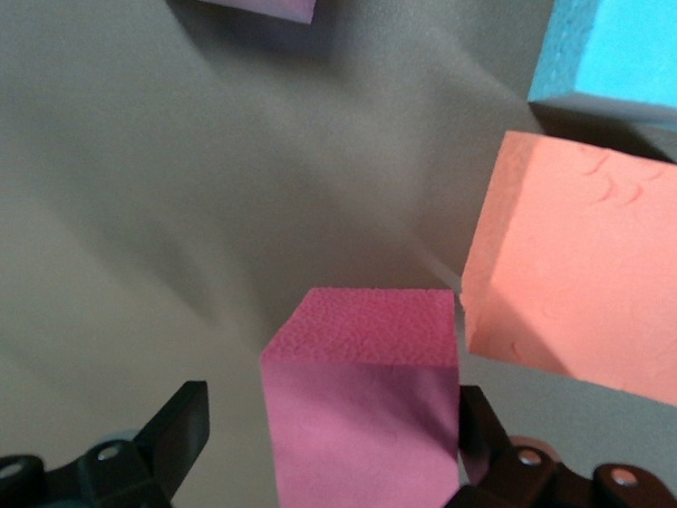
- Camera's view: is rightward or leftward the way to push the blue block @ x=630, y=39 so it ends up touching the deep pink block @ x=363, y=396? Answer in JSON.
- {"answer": "leftward"}
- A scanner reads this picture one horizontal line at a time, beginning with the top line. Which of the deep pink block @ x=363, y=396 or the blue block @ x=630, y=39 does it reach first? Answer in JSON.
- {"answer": "the blue block"}
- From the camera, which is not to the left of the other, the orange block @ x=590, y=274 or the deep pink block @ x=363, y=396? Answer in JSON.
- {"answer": "the orange block"}
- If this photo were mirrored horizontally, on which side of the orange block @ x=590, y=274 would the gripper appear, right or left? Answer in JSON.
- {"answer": "right"}
